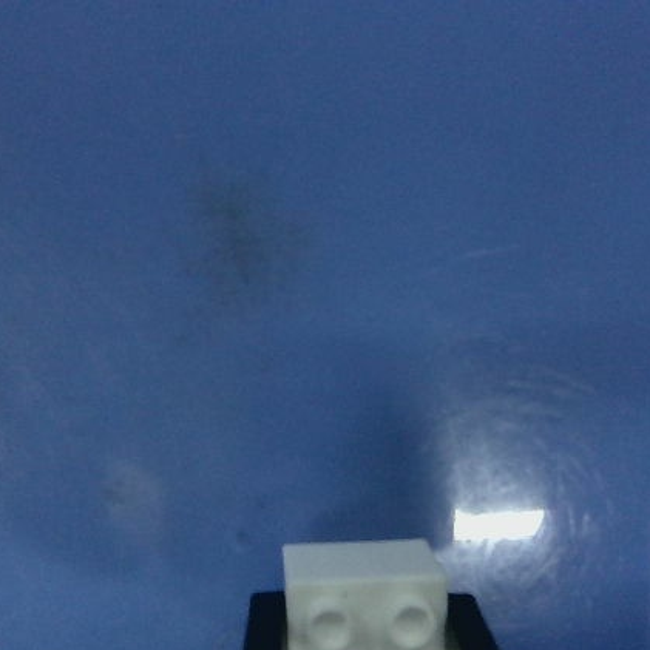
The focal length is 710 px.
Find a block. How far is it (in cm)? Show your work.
Position in the image: (366, 602)
Edges: (287, 636), (443, 635)
Size in the image = √((443 - 287)² + (636 - 635)²) = 156 px
Actual size ≈ 3.1 cm
Distance = focal length × actual size / size in the image = 710 × 3.1 / 156 = 14.1 cm
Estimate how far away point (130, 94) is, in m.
0.148
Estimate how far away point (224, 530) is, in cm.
16.3
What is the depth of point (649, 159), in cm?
15.9
